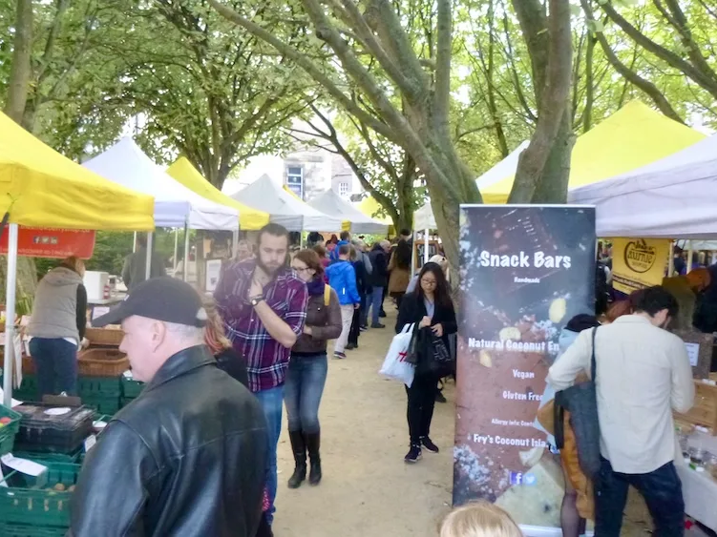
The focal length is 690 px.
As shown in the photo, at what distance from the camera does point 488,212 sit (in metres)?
4.42

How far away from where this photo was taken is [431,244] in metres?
24.3

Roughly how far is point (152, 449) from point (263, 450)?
16.0 inches

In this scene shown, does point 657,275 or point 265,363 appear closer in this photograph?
point 265,363

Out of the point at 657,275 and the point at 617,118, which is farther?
the point at 617,118

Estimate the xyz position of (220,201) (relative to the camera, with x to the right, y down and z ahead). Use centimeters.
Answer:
(-241, -116, 1183)

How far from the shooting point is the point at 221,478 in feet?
5.48

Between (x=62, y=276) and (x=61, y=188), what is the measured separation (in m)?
1.89

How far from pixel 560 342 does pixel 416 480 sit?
1861 mm

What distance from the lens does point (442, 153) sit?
17.0 feet

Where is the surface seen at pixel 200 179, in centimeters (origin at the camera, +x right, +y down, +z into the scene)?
(-271, -153, 1167)

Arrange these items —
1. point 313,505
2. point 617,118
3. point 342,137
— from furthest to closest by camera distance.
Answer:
point 342,137
point 617,118
point 313,505

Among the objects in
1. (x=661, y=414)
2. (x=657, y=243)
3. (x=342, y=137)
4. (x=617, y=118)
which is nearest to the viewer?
(x=661, y=414)

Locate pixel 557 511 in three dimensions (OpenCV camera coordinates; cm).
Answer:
(122, 150, 433)

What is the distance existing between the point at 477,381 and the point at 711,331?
17.4 ft

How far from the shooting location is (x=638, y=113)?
25.0 ft

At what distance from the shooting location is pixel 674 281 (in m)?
6.83

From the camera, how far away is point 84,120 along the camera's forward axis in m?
17.4

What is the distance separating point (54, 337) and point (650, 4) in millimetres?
11225

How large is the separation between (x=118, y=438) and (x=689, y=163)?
3213 mm

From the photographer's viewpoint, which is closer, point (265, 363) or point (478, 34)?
point (265, 363)

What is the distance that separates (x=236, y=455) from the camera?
5.69ft

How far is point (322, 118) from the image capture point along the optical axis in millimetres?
22065
